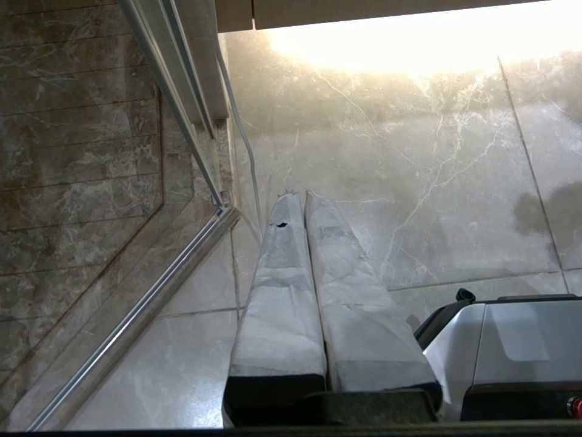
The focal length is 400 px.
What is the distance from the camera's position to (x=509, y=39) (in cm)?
82.0

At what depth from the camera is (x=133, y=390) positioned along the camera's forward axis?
61.7 centimetres

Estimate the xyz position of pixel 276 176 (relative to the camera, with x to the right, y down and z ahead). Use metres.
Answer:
(-0.029, -0.077, 0.728)

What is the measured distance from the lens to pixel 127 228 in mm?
674

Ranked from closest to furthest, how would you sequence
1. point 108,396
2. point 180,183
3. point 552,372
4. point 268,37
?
point 552,372, point 108,396, point 180,183, point 268,37

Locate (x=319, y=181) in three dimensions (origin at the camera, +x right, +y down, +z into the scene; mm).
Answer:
(50, -67, 725)

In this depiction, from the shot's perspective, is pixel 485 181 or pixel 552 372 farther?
pixel 485 181

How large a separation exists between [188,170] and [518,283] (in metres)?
0.615

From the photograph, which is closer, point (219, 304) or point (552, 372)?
point (552, 372)

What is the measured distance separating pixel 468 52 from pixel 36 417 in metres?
1.009

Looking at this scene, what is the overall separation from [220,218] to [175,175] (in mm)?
129

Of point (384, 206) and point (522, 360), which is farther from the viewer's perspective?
point (384, 206)

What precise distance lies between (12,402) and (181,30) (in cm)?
61.2

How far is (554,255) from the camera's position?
0.714 m

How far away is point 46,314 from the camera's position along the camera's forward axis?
620 mm

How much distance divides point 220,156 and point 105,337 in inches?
14.15

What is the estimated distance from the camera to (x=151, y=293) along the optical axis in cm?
62.9

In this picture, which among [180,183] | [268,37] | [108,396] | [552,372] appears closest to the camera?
[552,372]

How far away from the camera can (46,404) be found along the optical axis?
57.4cm

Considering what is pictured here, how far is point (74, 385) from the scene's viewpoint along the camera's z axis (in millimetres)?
583

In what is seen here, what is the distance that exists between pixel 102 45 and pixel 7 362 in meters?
0.612

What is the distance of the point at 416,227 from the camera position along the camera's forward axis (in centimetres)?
71.4

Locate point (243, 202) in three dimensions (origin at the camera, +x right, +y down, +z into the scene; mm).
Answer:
(-89, -29, 715)
